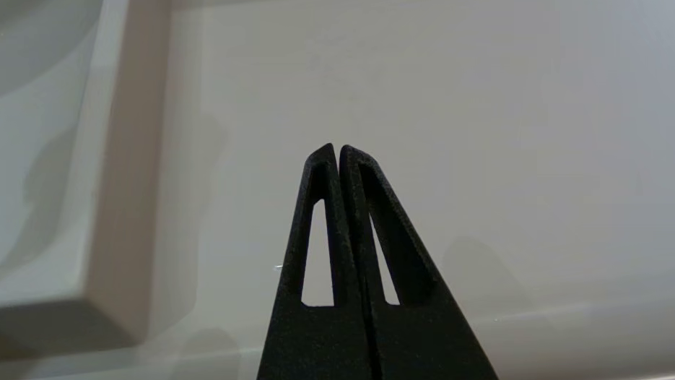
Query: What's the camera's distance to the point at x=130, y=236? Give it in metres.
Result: 0.206
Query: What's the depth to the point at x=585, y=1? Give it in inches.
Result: 12.5
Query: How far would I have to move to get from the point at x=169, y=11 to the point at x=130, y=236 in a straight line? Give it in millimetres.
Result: 184
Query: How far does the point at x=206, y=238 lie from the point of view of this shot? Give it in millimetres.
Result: 231
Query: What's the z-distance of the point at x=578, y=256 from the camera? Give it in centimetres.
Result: 22.8
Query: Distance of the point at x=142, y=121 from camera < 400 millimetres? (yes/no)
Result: Yes.
